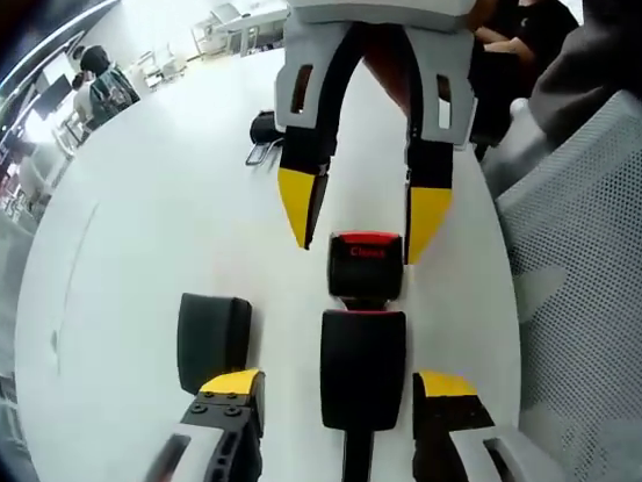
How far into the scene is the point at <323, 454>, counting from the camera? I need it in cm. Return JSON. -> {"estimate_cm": 12.0}
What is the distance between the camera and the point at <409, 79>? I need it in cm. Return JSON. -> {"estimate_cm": 9.6}
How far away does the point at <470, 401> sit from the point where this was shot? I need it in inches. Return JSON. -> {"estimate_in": 2.5}
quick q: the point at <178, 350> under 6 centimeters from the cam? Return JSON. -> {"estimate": false}
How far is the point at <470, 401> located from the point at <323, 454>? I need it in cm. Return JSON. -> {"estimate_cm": 11.5}
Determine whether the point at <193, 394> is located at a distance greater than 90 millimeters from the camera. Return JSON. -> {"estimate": true}
